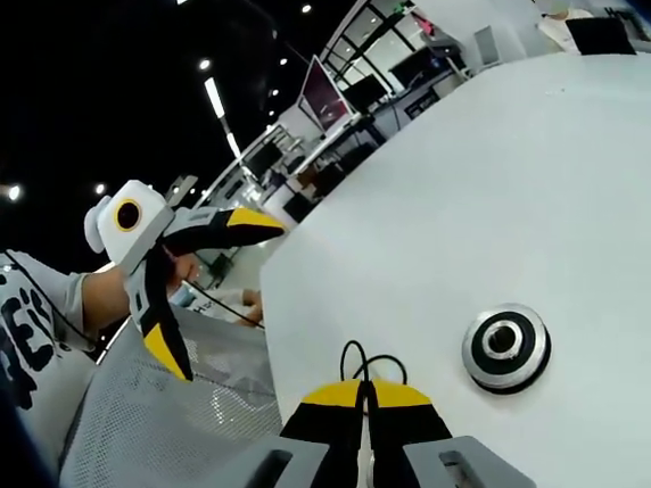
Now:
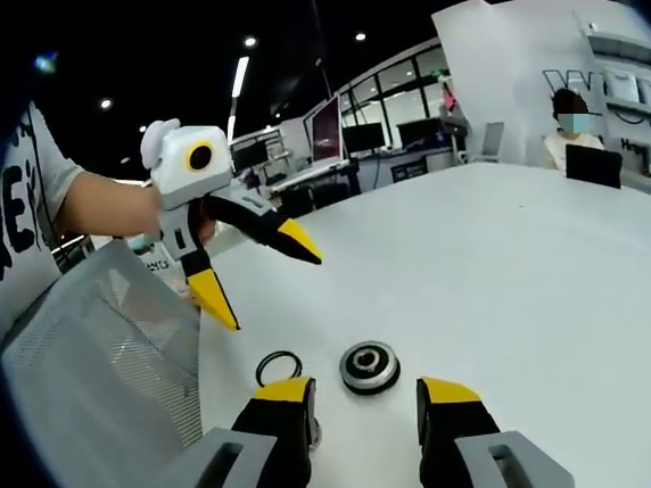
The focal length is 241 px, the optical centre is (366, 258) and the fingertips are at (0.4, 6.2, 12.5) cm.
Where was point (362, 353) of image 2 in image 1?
[493, 330]
